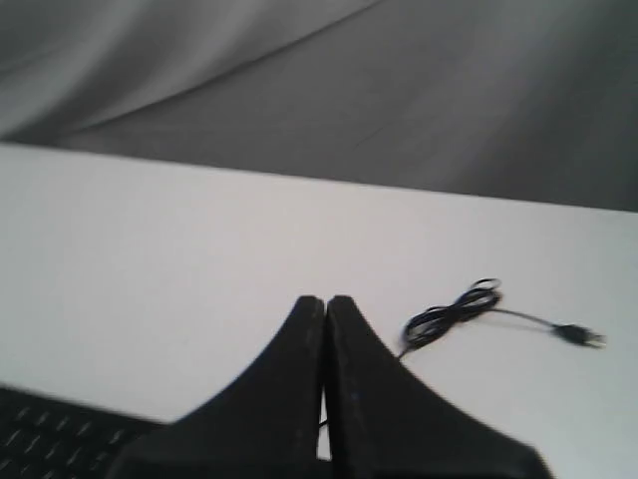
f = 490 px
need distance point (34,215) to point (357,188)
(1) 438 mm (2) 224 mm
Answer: (1) 438 mm
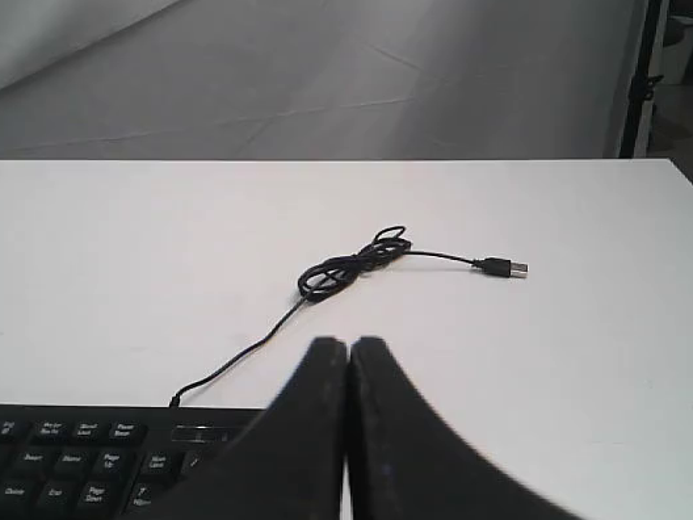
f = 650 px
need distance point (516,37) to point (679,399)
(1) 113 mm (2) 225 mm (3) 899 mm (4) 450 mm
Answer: (3) 899 mm
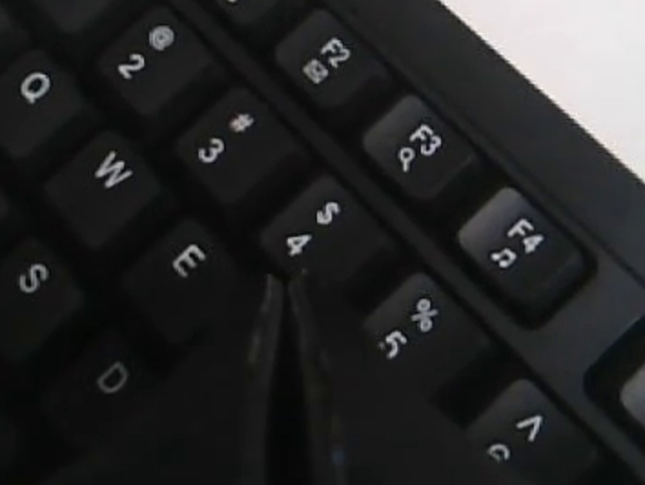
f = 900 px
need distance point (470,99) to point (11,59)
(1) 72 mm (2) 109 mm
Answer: (1) 72 mm
